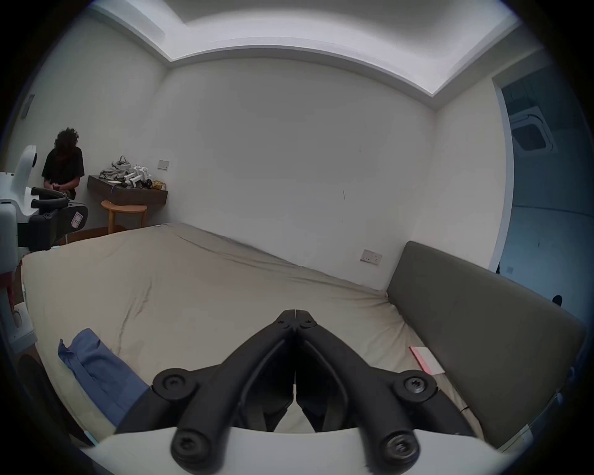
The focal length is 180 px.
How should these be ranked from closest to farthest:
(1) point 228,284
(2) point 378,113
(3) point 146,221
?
(1) point 228,284, (2) point 378,113, (3) point 146,221

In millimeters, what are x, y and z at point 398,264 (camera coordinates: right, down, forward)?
(850, 223, 1296)

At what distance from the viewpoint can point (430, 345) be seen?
644 millimetres

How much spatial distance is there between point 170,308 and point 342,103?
1774mm

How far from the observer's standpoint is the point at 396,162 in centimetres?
122.5

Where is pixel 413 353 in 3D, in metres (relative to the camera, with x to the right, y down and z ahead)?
(0.574, 0.571, 0.613)

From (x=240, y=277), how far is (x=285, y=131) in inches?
45.48

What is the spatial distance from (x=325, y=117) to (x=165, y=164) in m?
1.641

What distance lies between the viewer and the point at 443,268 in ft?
2.543

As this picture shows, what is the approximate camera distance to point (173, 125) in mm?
1306

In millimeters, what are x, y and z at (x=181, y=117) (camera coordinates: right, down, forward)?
(-1210, -1265, 1287)

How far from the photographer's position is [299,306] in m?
0.836

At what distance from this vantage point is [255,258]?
1.245m

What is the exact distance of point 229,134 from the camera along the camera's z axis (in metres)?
1.296

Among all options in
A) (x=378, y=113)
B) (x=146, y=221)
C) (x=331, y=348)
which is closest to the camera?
(x=331, y=348)

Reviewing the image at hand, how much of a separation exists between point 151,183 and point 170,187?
0.215m

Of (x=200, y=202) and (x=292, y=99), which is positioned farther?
(x=200, y=202)

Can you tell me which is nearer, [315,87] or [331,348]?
[331,348]

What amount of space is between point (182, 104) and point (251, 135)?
104.0 centimetres

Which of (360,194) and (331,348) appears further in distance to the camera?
(360,194)

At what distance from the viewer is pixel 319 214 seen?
4.434 ft

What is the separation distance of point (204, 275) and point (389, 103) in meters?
1.943

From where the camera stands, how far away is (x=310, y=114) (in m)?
1.222
